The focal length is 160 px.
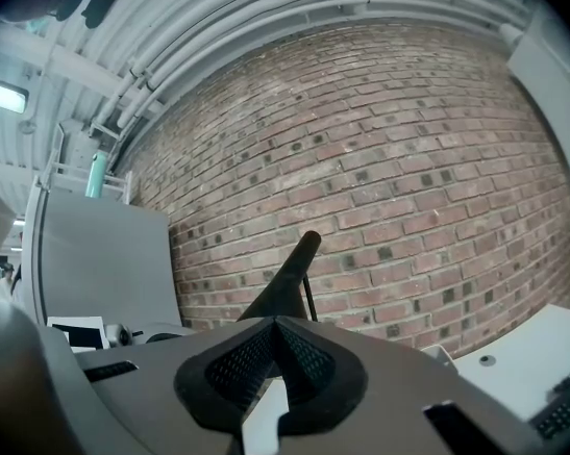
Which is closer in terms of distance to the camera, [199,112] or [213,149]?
[213,149]

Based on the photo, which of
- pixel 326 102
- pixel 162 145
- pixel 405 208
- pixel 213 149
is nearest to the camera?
pixel 405 208

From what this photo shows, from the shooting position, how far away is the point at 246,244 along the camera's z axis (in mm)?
537

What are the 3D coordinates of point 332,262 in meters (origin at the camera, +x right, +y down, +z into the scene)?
(0.140, 0.102, 0.440)

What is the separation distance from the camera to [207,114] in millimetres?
702

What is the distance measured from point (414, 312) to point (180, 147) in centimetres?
124.6

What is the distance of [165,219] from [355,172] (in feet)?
2.486

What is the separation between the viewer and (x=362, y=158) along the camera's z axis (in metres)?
0.446

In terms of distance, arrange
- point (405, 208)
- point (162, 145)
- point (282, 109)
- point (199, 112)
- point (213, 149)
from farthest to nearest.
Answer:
1. point (162, 145)
2. point (199, 112)
3. point (213, 149)
4. point (282, 109)
5. point (405, 208)

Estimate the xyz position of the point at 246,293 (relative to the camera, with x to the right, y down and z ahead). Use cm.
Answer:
(-13.6, 23.1, 51.8)

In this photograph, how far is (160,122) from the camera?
0.902 metres

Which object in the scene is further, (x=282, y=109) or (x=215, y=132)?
(x=215, y=132)

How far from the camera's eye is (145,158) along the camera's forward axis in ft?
2.938

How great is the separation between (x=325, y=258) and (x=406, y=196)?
11.99 inches

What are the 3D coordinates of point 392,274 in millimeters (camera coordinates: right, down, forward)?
(302, 128, 383)

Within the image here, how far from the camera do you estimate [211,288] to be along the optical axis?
568 mm

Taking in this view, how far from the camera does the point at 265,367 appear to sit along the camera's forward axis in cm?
8.3

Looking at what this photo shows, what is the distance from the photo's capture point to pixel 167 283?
52.1 cm

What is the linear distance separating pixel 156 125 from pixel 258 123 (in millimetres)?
1041

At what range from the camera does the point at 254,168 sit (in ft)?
1.843

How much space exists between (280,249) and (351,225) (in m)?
0.228

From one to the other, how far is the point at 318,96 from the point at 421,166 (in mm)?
451
